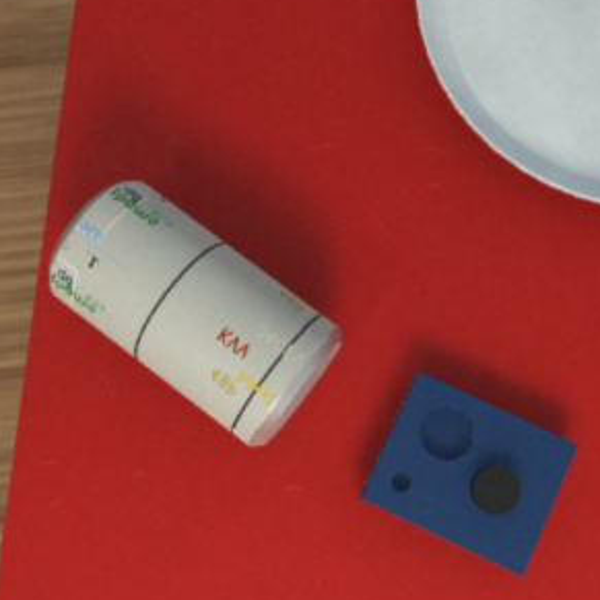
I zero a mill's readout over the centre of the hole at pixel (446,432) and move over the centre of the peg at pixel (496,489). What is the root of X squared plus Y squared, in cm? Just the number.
3.3

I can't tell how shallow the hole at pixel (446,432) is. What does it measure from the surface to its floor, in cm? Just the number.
0.5

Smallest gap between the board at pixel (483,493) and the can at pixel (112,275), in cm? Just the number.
3.9

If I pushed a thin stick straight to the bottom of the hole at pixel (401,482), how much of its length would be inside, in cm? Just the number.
0.4

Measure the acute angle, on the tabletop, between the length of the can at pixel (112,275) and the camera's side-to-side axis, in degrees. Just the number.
37

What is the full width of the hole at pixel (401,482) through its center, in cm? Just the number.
0.9

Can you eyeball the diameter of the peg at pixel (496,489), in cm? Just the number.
2.2

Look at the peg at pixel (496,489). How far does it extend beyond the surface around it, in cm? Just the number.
0.6

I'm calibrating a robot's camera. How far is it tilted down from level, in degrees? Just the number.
78

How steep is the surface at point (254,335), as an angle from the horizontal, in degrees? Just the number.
9

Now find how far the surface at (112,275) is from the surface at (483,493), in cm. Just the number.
18.9

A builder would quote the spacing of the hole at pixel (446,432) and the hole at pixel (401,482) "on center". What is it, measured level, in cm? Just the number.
3.1

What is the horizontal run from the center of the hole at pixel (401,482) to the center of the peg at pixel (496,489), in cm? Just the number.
4.2

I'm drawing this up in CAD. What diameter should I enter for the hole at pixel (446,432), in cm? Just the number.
2.5

